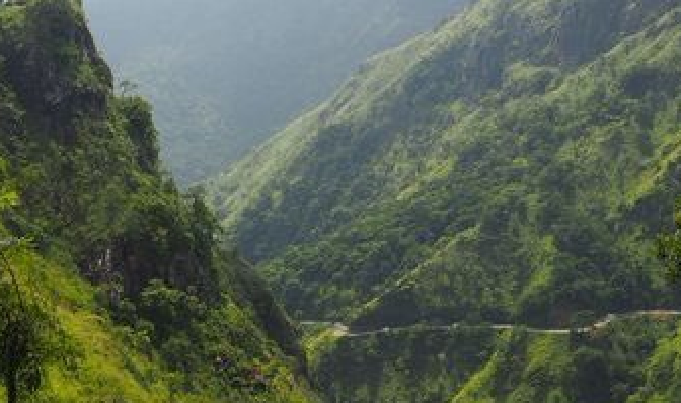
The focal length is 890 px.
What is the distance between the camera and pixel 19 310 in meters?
7.65

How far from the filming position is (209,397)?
58336mm

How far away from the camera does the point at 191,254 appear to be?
73.5 m

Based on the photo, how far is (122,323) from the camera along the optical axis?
59394 mm

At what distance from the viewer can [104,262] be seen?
63457 mm

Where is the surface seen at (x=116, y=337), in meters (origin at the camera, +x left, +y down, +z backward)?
(14.27, 8.62, -54.90)

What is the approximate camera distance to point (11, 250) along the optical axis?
764 cm

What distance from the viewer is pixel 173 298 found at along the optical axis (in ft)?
213

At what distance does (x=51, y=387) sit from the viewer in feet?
133

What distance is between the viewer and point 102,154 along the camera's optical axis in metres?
75.5
